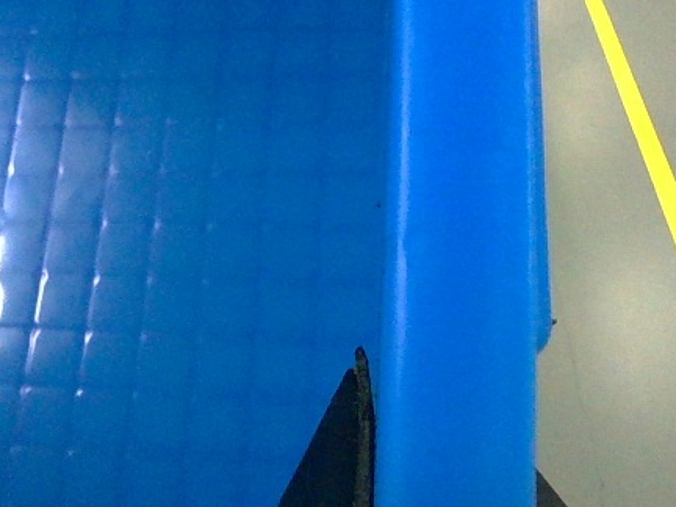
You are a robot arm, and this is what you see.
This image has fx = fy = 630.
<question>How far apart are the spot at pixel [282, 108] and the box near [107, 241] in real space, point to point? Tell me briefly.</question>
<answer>Best guess: 8.5 centimetres.</answer>
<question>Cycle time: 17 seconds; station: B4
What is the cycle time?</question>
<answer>The cycle time is 17 seconds.</answer>
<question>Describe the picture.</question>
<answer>A close-up shows the rim and grid-patterned inside of what looks like a blue bin, with dark gripper tips at the bottom and a grey floor with a yellow line on the right.</answer>
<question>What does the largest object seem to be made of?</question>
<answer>Shiny plastic</answer>
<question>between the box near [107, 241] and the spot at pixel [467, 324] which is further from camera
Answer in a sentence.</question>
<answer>The box near [107, 241], it's more distant.</answer>
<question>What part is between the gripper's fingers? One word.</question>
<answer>Rim</answer>
